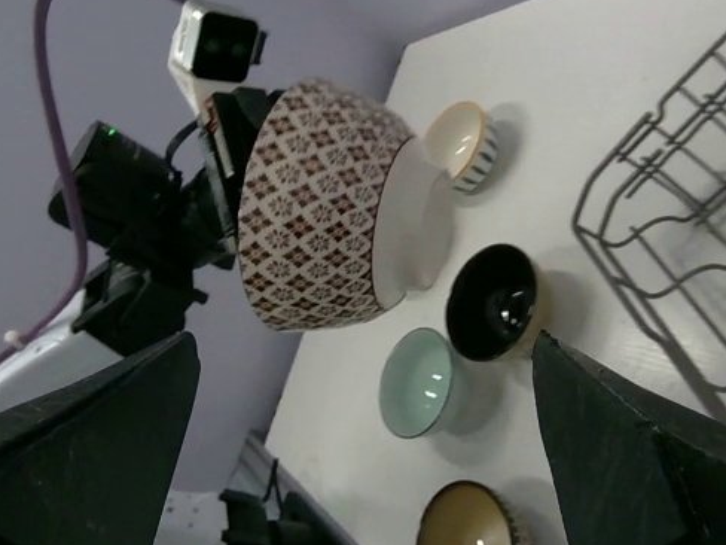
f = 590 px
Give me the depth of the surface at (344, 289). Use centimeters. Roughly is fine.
22 centimeters
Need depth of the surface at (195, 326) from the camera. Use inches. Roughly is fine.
36 inches
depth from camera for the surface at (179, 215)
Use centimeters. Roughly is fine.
39 centimeters
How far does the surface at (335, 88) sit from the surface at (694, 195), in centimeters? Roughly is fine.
36 centimeters
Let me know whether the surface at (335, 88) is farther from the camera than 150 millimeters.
yes
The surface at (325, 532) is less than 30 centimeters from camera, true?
no
